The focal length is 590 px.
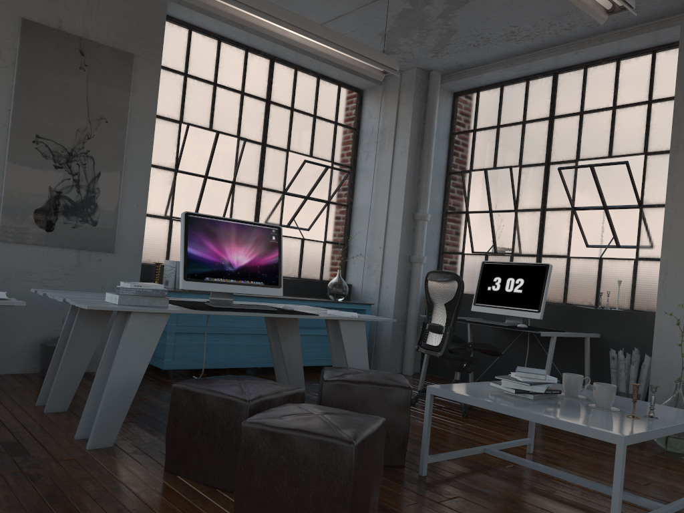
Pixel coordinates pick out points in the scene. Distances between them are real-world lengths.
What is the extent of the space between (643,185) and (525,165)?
3.93 ft

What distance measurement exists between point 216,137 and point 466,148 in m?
2.73

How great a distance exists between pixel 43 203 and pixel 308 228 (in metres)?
3.08

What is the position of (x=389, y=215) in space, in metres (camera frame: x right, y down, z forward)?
(0.52, -0.62, 6.42)

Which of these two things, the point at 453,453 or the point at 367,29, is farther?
the point at 367,29

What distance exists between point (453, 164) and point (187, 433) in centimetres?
491

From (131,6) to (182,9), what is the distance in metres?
0.48

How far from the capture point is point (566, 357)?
528 cm

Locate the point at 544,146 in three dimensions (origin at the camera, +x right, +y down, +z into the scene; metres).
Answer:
(1.99, -1.24, 5.81)

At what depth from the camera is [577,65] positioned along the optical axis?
18.3 feet

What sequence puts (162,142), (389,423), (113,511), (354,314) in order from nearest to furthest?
(113,511), (389,423), (354,314), (162,142)

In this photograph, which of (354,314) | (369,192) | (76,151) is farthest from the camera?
(369,192)

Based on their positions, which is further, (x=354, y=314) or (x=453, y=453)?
(x=354, y=314)

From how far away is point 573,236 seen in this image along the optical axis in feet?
109

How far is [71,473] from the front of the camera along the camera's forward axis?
251 cm

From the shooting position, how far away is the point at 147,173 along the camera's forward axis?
5009mm

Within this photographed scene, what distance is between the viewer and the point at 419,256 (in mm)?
6273

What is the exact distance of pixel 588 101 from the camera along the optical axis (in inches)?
216

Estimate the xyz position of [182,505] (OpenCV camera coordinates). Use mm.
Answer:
(-616, 897, 2279)

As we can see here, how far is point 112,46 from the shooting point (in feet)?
15.7

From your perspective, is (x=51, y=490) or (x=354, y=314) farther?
(x=354, y=314)

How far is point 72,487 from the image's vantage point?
236cm

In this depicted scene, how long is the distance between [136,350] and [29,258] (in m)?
2.04
